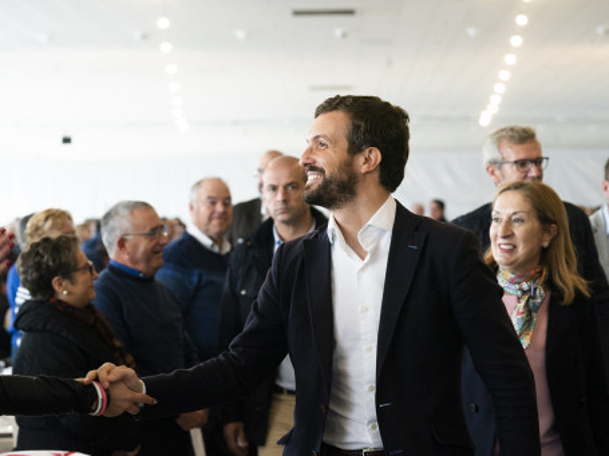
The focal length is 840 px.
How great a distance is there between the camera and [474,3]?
33.2 feet

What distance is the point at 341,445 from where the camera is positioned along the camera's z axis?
2.18m

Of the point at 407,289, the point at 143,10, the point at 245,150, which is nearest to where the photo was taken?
the point at 407,289

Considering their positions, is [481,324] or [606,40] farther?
[606,40]

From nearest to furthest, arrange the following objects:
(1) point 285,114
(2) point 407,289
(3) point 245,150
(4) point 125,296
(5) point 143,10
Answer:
(2) point 407,289 < (4) point 125,296 < (5) point 143,10 < (1) point 285,114 < (3) point 245,150

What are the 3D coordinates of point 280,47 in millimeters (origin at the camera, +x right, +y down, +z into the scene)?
(-357, -2684, 12520)

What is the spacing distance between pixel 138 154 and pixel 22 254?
68.5 ft

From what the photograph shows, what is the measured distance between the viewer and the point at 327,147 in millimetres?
2294

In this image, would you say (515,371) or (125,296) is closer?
(515,371)

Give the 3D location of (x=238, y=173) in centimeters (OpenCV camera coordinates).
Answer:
(-148, -124, 1900)

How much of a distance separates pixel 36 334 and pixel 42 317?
0.07 meters

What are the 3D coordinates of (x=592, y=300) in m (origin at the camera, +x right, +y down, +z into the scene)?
(1.13, 0.28, 3.27)

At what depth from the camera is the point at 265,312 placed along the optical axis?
7.83 feet

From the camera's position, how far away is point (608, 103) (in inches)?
707

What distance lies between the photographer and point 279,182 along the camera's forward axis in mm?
4058

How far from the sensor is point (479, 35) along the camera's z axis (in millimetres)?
11729

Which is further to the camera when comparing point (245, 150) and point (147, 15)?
point (245, 150)

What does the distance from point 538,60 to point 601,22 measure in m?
2.36

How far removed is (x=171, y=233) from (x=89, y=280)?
8.32 meters

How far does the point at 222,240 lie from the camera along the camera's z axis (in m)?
5.35

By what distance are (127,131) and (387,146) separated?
1966 centimetres

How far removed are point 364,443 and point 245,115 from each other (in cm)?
1751

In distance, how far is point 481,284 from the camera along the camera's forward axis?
2130mm
